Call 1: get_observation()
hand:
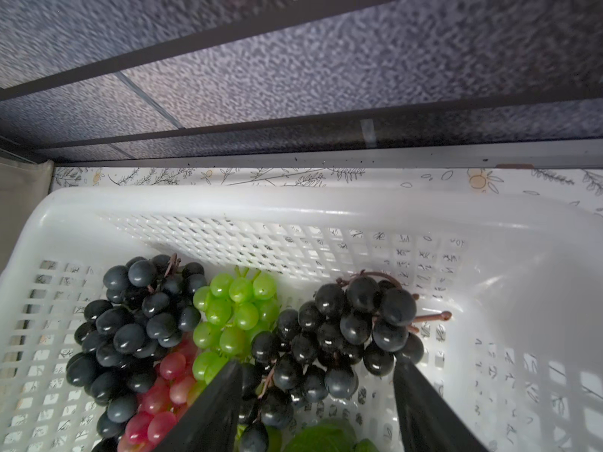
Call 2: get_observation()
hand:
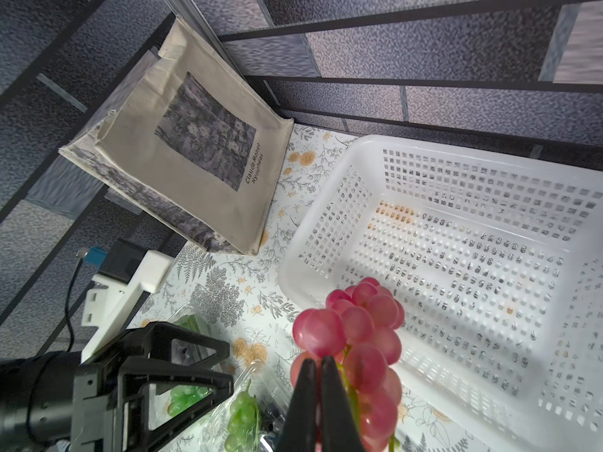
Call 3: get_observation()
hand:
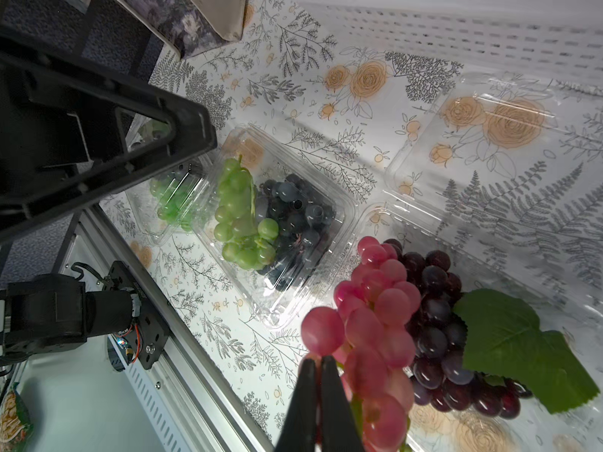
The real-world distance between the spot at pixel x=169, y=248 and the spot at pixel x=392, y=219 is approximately 34.8 centimeters.
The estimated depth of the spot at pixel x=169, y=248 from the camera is 41.6 centimeters.
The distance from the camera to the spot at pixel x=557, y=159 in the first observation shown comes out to 17.3 centimeters.
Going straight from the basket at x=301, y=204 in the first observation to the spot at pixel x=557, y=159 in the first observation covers 19.5 centimeters.
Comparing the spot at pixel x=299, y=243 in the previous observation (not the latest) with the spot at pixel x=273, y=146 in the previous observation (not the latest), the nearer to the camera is the spot at pixel x=299, y=243 in the previous observation (not the latest).
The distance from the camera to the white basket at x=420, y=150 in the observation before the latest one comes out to 34.5 centimeters.
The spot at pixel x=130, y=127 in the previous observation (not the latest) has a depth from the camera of 39.7 centimeters.
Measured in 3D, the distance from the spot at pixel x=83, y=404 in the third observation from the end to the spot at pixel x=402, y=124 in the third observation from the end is 35.2 centimeters.
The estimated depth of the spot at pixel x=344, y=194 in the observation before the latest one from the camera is 40.7 centimeters.
